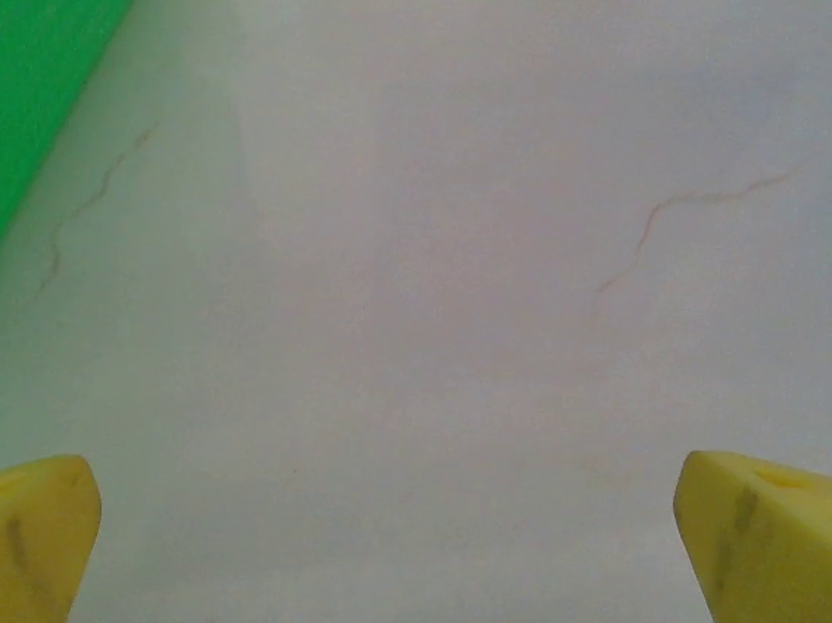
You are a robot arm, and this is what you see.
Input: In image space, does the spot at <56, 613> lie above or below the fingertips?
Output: Below.
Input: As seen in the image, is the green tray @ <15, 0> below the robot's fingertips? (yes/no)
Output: No.
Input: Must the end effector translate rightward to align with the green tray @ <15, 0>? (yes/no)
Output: No.
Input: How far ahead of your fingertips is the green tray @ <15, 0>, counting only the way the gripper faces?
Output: Roughly 0.126 m.
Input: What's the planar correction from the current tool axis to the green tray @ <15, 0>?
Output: Left by 0.114 m and up by 0.070 m.
